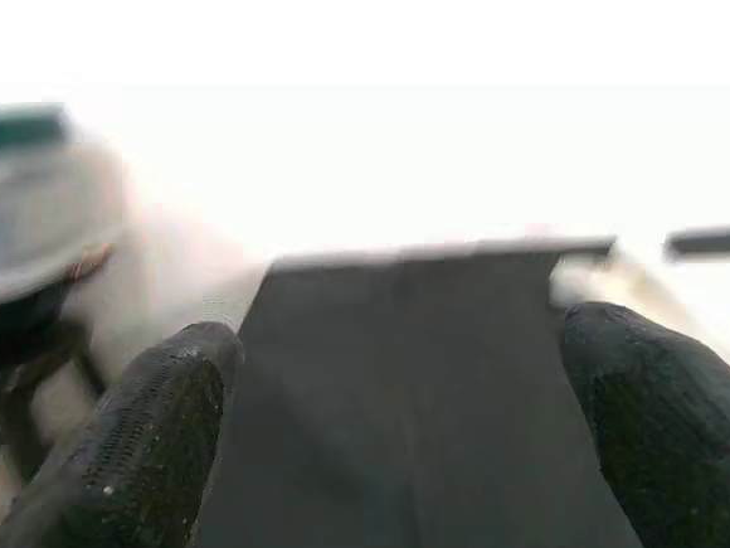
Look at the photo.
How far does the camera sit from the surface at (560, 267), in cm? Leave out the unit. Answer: 68.1
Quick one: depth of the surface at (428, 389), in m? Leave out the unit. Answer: 0.446
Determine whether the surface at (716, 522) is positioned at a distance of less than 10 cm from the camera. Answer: yes
